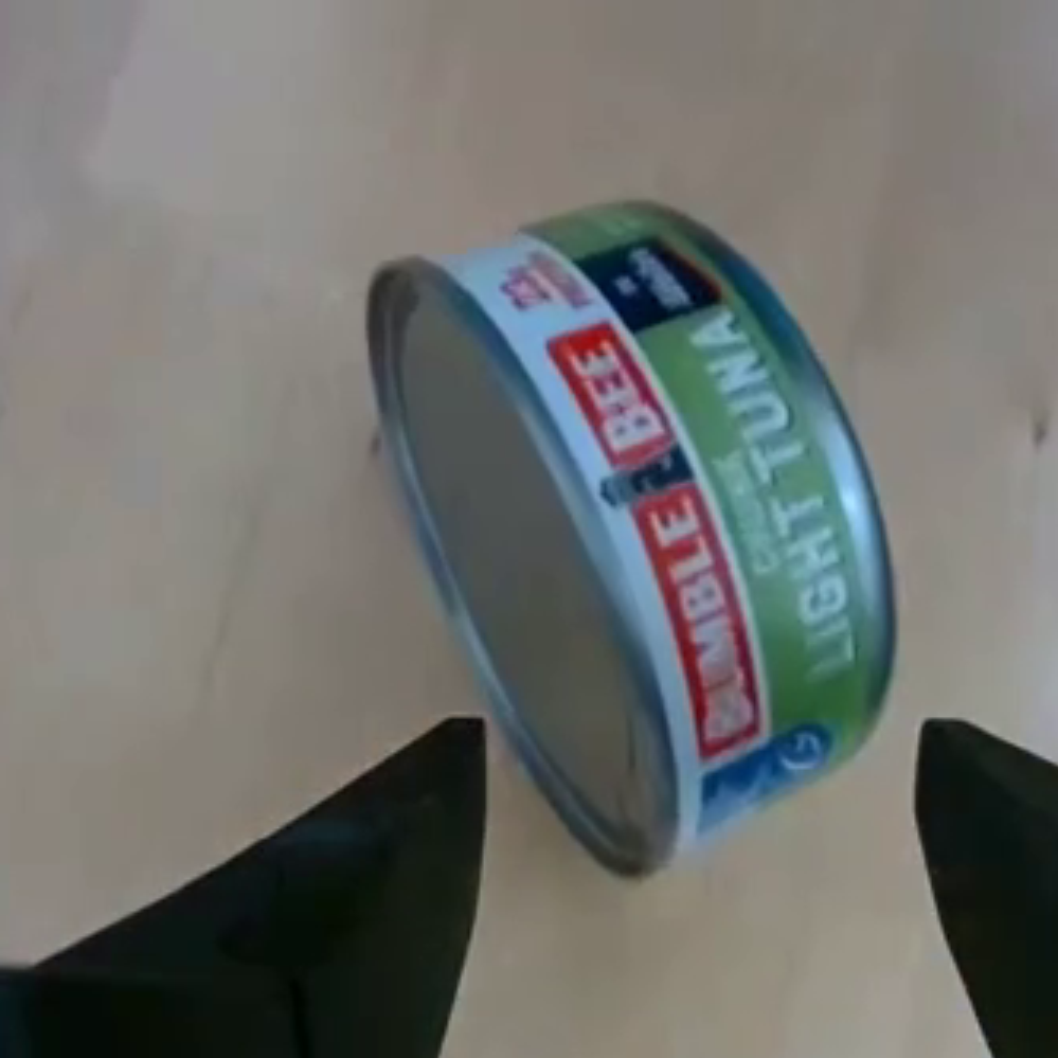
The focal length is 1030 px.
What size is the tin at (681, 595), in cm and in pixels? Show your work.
Physical size ≈ 7.0 cm
Opposite edges: (525, 231), (770, 803)
Size in the image = sqrt((770 - 525)^2 + (803 - 231)^2) = 622 px
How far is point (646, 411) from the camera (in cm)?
10.3
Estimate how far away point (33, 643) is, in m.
0.157
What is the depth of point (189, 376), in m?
0.166
